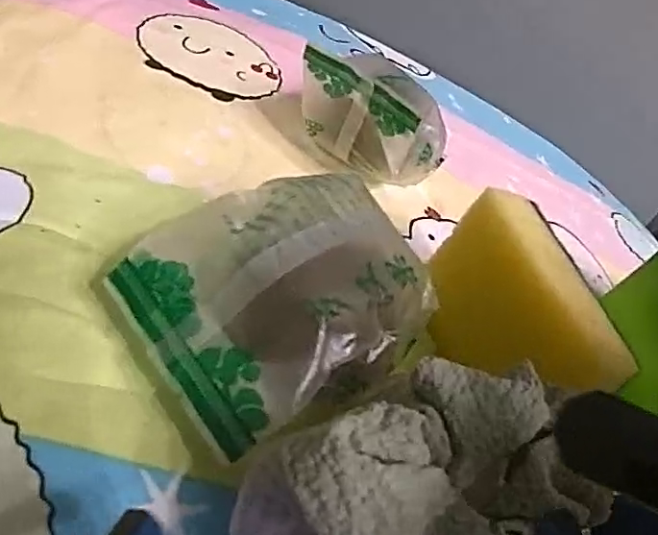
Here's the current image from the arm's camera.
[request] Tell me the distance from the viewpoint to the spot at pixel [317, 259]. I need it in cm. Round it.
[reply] 16 centimeters.
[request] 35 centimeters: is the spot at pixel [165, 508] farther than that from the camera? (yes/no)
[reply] No.
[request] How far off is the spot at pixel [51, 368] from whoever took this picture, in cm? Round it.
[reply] 15 centimeters.
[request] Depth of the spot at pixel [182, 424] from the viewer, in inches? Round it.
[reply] 6 inches.
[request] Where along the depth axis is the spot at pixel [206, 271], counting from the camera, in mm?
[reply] 154 millimeters.
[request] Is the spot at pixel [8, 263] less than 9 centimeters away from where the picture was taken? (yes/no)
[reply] No.
